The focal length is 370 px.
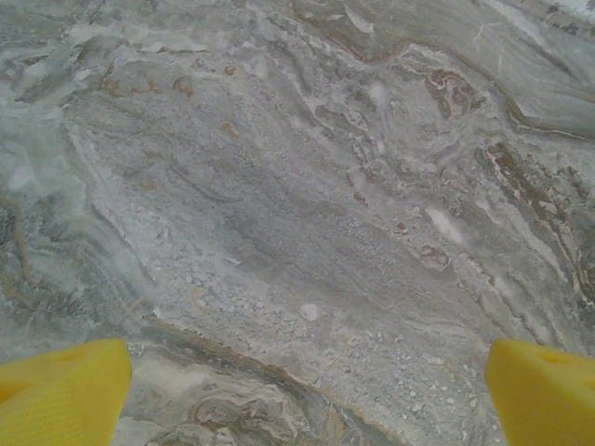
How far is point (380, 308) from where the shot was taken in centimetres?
22.3

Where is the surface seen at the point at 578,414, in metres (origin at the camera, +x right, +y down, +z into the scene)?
(0.048, 0.033, 0.063)

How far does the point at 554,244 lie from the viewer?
27.0 cm

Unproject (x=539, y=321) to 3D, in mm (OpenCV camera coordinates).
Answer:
(162, 67, 246)

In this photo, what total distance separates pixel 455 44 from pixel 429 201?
0.16 metres

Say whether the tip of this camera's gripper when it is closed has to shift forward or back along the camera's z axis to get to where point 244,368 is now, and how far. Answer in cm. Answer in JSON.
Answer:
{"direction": "forward", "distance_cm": 10.2}

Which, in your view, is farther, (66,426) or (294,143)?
(294,143)

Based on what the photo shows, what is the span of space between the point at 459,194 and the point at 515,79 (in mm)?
140

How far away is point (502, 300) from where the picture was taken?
245 millimetres

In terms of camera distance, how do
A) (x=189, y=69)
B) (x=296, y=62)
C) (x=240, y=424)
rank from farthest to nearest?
(x=296, y=62), (x=189, y=69), (x=240, y=424)

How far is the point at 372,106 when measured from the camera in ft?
0.89

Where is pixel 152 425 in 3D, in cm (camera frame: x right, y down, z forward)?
(-7.3, 9.9, 17.7)

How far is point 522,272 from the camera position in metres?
0.26

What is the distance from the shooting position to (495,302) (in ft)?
0.80

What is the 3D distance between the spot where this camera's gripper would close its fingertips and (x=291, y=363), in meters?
0.12

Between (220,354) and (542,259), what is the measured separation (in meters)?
0.23

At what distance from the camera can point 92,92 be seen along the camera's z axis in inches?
8.83

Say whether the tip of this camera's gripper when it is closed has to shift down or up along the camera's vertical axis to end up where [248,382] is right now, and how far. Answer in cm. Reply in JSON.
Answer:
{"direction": "down", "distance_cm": 4.9}

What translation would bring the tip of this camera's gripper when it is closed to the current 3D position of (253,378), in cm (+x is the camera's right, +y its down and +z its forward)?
(-2.7, 4.8, 10.2)

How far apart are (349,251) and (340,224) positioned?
0.02 metres

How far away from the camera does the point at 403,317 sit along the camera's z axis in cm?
22.5

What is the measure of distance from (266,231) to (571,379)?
0.17 meters

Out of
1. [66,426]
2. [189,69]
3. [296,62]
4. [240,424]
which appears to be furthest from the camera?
[296,62]

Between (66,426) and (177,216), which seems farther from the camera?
(177,216)

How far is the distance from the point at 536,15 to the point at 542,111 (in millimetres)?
118

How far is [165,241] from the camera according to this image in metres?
0.21

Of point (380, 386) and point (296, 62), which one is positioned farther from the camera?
point (296, 62)
